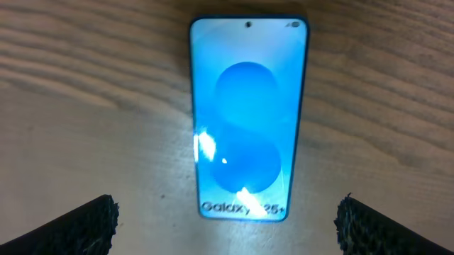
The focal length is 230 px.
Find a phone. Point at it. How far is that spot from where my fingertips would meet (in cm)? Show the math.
Where the fingertips would meet: at (226, 209), depth ≈ 9.5 cm
Phone: at (250, 49), depth ≈ 14.7 cm
Forward = object depth - fingertip depth = 14.7 - 9.5 = 5.2 cm
Right of the fingertips ≈ 1.5 cm
Down from the fingertips ≈ -8.4 cm
Straight-line distance = √(forward² + right² + down²) = √(5.2² + 1.5² + (-8.4)²) = 10.0 cm
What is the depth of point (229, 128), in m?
0.166
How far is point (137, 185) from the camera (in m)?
0.199
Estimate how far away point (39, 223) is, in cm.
22.0
